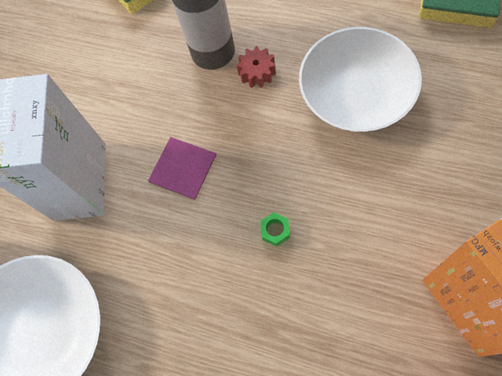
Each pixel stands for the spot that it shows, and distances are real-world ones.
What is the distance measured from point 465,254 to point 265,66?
351 millimetres

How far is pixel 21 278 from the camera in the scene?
0.607 metres

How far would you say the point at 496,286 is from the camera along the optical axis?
0.416 m

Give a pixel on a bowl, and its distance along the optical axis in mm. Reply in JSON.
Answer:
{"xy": [360, 79], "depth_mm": 670}

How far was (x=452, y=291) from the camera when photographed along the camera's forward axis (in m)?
0.512

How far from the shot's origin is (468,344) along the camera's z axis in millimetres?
554

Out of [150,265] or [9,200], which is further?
[9,200]

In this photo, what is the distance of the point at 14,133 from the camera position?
0.504 m

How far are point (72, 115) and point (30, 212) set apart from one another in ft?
0.508

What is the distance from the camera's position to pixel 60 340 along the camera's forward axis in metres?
0.592

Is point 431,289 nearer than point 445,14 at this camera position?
Yes

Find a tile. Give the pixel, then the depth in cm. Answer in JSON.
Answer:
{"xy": [182, 168], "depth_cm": 65.1}

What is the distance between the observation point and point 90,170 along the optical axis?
614 millimetres

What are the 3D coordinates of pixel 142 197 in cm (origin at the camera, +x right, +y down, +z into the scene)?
(-13.3, 1.1, 64.7)

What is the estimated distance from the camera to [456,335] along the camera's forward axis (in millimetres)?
558

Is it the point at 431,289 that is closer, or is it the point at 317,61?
the point at 431,289

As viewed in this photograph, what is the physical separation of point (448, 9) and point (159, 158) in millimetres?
409

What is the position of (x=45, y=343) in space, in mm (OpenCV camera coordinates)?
(-229, 174, 592)

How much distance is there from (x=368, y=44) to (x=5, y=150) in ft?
1.443
